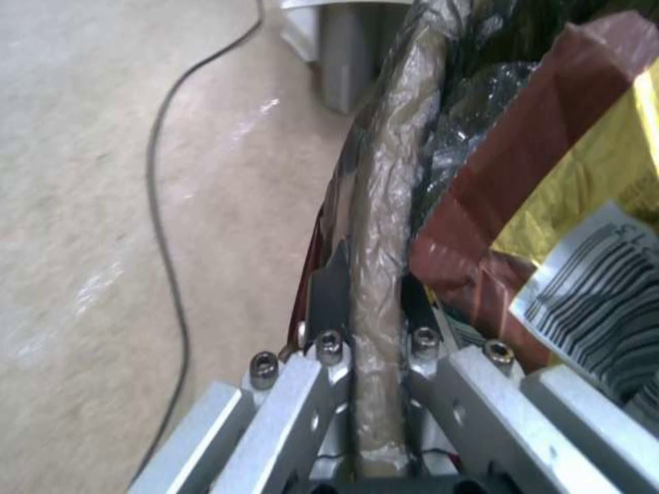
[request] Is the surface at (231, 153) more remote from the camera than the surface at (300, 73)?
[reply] No.
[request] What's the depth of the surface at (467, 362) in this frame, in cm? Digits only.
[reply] 8.8
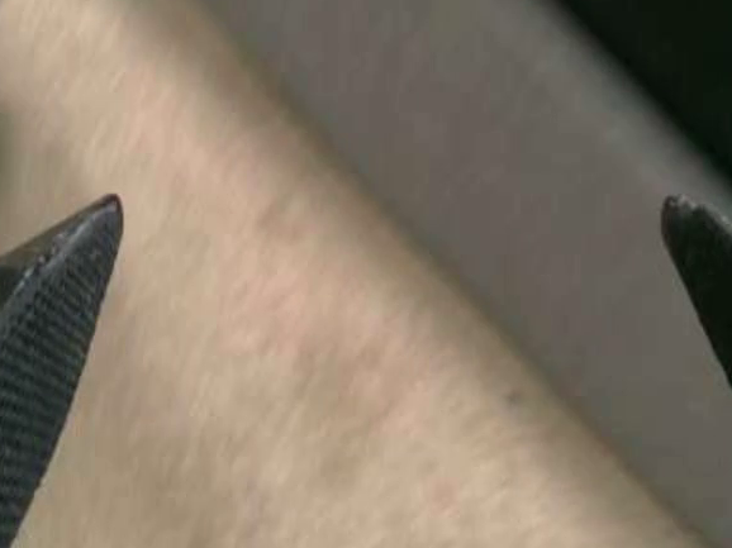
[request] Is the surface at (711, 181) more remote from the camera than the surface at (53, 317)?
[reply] Yes.
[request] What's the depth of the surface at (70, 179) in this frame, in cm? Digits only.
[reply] 36.7
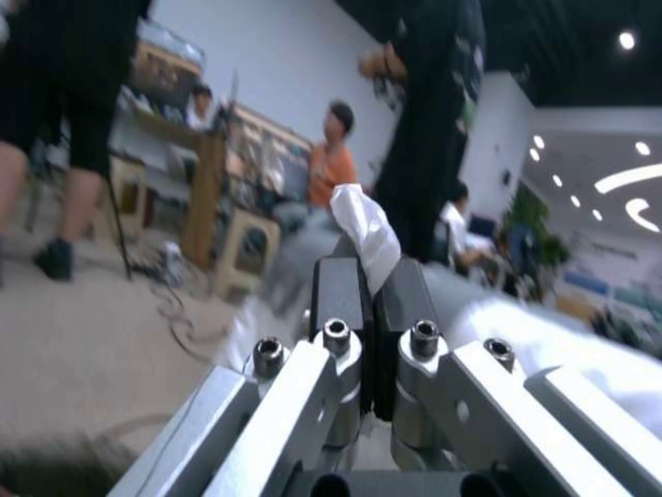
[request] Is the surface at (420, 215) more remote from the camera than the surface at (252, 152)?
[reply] No.
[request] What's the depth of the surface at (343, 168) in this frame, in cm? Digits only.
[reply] 210.3
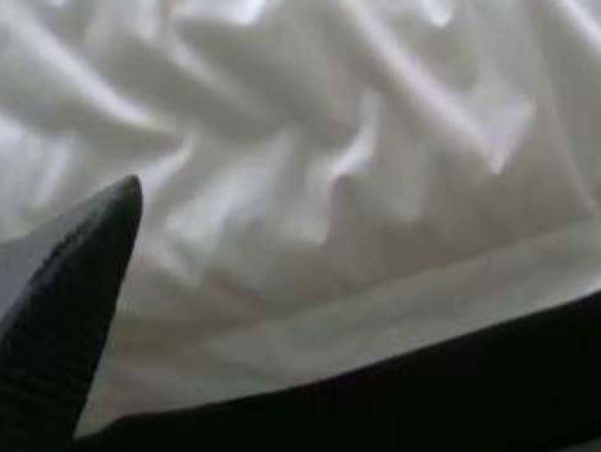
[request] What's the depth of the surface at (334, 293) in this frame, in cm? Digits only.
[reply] 35.5
